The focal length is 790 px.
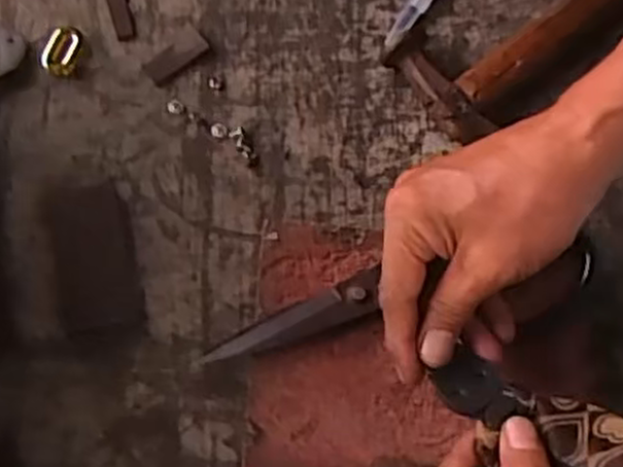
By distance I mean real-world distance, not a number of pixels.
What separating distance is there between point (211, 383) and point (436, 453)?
12.5cm

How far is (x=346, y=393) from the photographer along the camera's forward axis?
41.6 centimetres

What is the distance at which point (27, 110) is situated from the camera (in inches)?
18.92

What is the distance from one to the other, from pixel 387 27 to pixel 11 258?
0.278m

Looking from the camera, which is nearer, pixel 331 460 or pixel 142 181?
pixel 331 460

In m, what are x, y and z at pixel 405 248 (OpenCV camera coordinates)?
(0.041, 0.007, 0.352)

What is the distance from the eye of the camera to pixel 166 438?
423mm

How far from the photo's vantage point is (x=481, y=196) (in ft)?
1.098

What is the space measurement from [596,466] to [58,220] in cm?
31.2

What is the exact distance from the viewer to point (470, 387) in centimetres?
37.1

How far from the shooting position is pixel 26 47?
0.493 meters

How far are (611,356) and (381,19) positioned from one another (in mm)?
252

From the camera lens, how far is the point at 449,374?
14.80 inches

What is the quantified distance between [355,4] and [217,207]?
0.167 m

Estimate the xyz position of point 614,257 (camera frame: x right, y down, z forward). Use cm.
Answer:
(17.9, 1.4, 47.5)

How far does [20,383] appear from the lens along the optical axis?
0.429 metres

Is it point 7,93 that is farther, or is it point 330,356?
point 7,93

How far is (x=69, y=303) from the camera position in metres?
0.442

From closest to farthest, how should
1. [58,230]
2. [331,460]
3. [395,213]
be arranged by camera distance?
1. [395,213]
2. [331,460]
3. [58,230]

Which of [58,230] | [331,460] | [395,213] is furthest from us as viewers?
[58,230]

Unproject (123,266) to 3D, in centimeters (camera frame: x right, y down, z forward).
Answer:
(-10.9, 1.9, 45.2)

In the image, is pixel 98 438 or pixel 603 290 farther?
pixel 603 290
